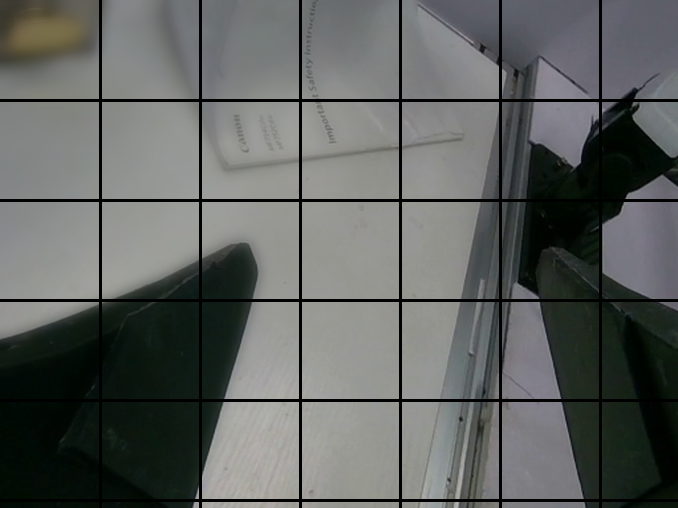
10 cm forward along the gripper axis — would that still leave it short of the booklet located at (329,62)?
yes
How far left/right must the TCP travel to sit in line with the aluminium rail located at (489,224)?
7.8 cm to the right
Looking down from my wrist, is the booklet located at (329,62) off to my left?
yes
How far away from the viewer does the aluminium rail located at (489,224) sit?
around 49.4 cm
